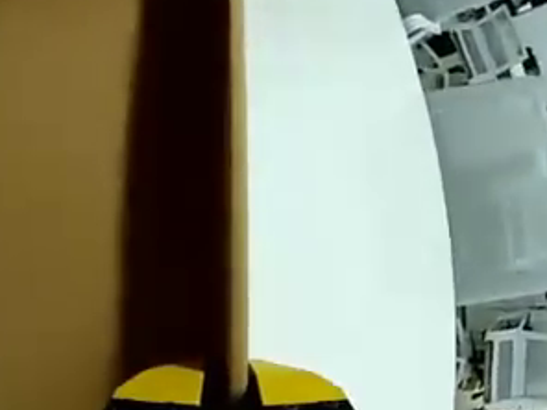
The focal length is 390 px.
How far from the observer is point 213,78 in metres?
0.148

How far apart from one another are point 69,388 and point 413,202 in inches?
23.17

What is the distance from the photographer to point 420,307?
0.580 meters

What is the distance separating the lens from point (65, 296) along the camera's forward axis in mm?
122

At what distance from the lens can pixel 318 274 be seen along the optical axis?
1.391 feet

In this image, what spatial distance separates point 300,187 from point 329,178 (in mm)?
57

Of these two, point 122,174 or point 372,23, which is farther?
point 372,23

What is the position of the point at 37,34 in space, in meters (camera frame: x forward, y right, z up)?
(0.146, -0.108, 0.081)

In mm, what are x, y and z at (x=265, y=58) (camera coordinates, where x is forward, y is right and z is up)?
(434, -6, 171)

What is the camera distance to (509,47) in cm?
240.6

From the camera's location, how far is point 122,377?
118 millimetres

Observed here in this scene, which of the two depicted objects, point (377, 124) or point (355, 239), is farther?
point (377, 124)

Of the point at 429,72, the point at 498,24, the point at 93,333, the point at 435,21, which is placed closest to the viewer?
the point at 93,333

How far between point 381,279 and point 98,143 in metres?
0.449

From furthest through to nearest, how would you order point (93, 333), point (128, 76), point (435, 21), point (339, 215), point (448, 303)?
point (435, 21) → point (448, 303) → point (339, 215) → point (128, 76) → point (93, 333)

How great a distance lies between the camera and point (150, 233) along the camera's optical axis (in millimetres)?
131

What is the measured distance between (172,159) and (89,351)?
0.076 m

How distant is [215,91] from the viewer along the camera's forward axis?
0.147 m

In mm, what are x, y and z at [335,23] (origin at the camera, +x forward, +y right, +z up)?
(571, 107, 286)

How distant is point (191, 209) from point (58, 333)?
0.067 m

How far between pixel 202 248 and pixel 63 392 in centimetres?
7.4

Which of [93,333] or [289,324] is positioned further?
[289,324]

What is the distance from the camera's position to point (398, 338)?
1.715 ft
